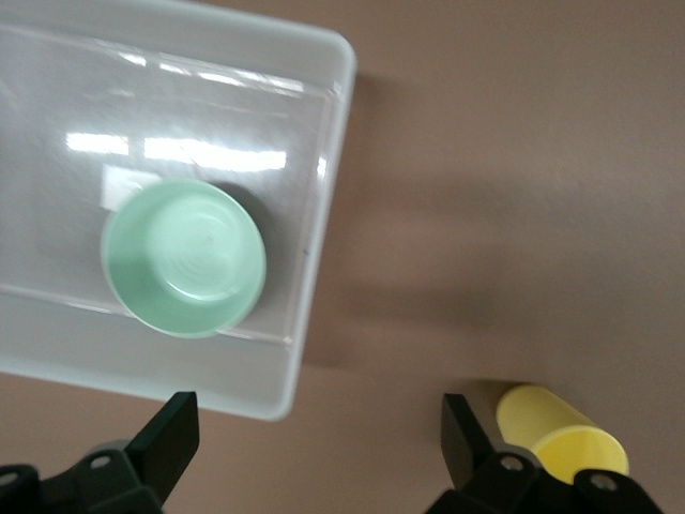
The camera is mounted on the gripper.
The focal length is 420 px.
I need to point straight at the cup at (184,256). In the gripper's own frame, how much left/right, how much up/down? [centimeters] 12.8cm left, 5.0cm up.
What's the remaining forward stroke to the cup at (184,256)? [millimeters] About 193mm.
